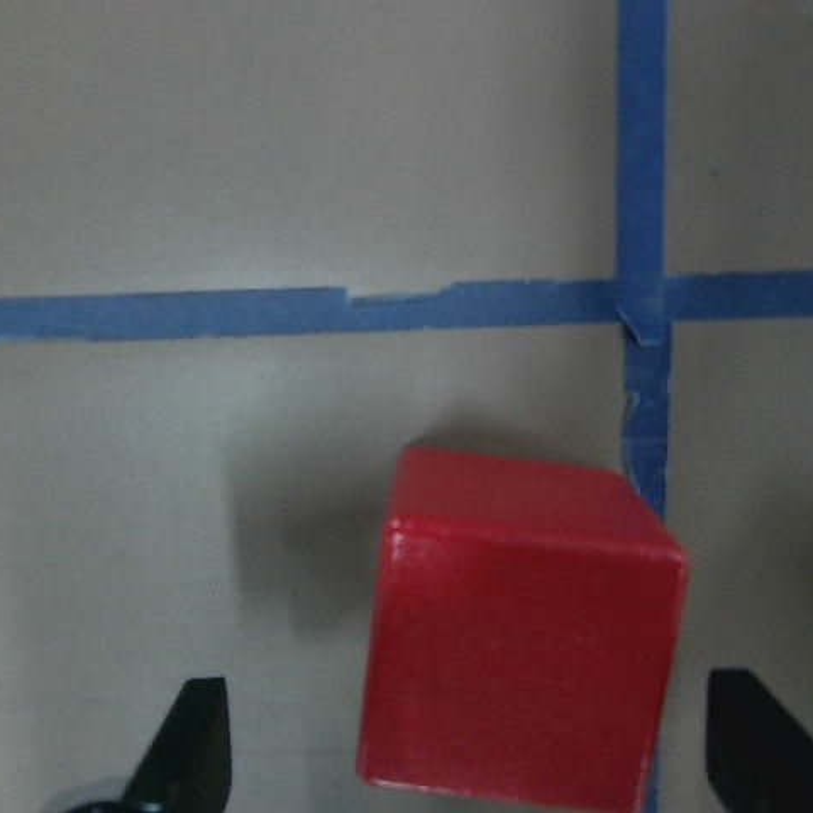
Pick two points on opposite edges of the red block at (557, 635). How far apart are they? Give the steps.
True size: about 4.8 cm
Opposite edges: (375, 613), (675, 650)
Size in pixels = sqrt((675 - 375)^2 + (650 - 613)^2) = 302 px
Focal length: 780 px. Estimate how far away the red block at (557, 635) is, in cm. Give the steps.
Depth = focal length * true size / size in pixels = 780 * 4.8 / 302 = 12.4 cm
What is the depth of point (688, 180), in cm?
15.5
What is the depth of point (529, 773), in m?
0.13
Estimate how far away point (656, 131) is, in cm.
15.4
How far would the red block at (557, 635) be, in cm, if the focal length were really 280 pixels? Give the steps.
Depth = focal length * true size / size in pixels = 280 * 4.8 / 302 = 4.5 cm
